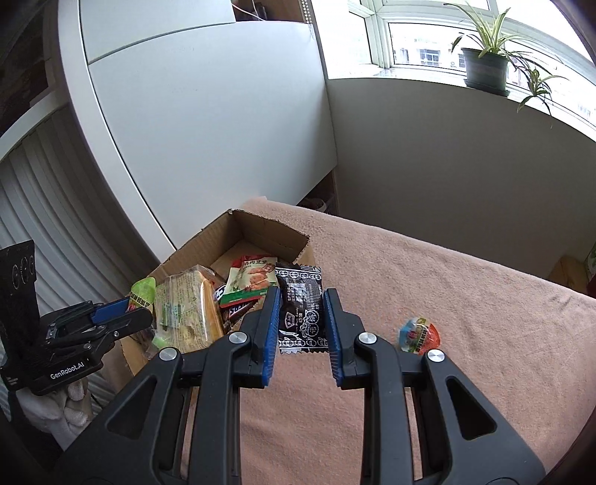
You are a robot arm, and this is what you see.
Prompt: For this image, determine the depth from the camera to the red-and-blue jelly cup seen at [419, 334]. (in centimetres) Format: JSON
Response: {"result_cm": 19.3}

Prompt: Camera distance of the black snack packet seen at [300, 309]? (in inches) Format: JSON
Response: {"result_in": 4.4}

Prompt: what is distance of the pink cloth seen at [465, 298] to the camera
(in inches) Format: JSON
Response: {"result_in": 8.7}

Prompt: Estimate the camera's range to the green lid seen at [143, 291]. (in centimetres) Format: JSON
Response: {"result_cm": 16.5}

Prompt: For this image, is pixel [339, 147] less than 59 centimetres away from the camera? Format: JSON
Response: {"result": false}

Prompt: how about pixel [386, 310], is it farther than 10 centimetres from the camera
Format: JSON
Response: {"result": true}

